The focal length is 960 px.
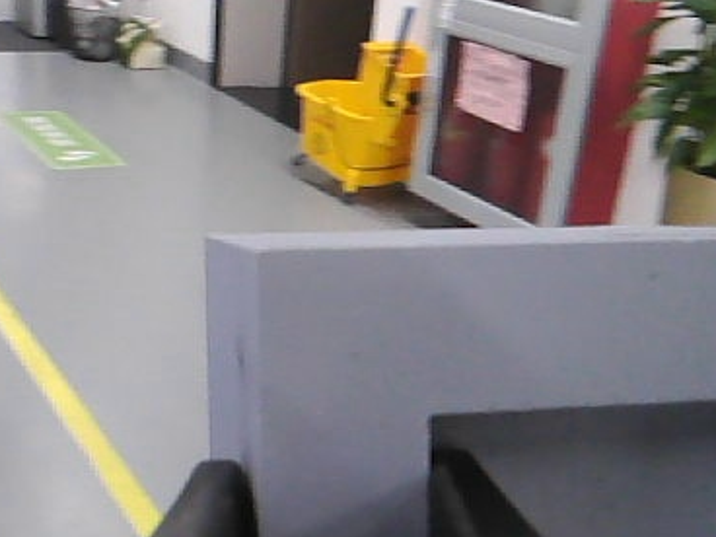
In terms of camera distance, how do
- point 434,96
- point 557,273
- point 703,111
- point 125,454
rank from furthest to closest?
1. point 434,96
2. point 703,111
3. point 125,454
4. point 557,273

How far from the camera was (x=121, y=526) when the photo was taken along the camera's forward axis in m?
1.69

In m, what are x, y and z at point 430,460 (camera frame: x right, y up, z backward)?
(0.009, -0.023, -0.117)

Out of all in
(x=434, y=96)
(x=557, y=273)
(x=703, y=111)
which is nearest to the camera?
(x=557, y=273)

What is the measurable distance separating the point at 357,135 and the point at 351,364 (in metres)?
3.26

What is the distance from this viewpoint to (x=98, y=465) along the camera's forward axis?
1844 millimetres

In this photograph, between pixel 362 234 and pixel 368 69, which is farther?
pixel 368 69

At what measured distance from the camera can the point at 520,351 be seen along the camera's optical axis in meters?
0.12

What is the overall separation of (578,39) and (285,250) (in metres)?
2.74

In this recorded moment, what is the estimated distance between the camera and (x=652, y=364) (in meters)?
0.12

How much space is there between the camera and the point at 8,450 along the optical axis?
72.80 inches

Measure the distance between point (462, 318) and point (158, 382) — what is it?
211.0cm

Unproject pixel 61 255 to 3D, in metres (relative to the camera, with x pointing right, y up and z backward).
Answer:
(-0.846, 0.035, -2.726)

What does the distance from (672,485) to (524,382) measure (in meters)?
0.04

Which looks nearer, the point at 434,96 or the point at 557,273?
the point at 557,273

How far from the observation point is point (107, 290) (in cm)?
255.3

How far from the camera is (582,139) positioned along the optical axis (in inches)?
108.30

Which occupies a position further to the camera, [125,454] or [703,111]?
[703,111]

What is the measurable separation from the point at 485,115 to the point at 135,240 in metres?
1.15

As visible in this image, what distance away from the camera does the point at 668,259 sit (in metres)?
0.12

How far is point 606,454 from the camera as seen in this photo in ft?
0.45

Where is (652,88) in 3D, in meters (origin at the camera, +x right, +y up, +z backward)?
(0.837, 0.511, -2.779)

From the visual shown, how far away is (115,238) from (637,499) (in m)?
2.86
